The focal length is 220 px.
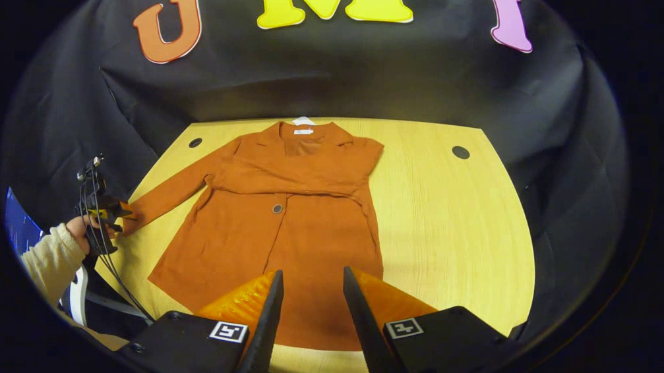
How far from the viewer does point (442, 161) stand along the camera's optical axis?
1.658ft

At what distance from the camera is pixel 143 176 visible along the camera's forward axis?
0.675 metres

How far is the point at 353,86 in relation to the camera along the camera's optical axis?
51.2 centimetres

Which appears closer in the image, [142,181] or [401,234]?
[401,234]

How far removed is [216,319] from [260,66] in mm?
593

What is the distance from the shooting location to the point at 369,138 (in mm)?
550

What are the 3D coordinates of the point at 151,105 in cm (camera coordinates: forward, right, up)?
(56.4, -73.1, 37.0)

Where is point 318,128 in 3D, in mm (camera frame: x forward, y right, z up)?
(609, -39, 197)

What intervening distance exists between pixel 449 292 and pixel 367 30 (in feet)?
2.047

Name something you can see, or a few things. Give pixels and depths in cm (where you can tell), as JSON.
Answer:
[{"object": "pale sleeve", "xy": [51, 257]}, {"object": "wooden table", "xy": [456, 225], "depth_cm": 38.1}, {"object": "orange coat", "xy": [291, 225], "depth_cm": 39.6}, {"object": "black cloth wall", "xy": [297, 80], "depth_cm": 50.3}]

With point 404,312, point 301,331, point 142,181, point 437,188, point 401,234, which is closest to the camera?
point 404,312

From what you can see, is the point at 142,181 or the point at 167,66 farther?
the point at 142,181

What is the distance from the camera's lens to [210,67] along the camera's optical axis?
44.0cm

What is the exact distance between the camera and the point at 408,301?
0.097m

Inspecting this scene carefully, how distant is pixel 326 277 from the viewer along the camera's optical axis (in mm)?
328

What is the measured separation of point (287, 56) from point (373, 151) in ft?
1.153

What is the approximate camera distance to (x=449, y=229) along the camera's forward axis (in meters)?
0.377

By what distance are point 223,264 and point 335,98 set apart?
1.825ft
